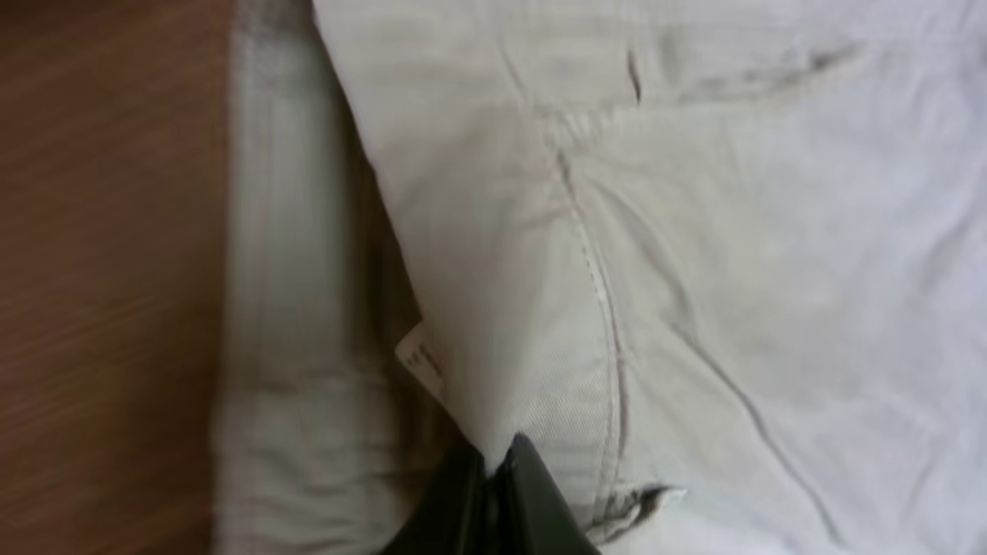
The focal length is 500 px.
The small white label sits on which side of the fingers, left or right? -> left
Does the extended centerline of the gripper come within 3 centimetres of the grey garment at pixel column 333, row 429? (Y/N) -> N
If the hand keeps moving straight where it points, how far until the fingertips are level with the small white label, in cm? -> 4.7 centimetres
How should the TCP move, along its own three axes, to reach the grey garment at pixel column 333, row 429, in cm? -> left: 4.4 centimetres, down: 2.6 centimetres, forward: 3.5 centimetres
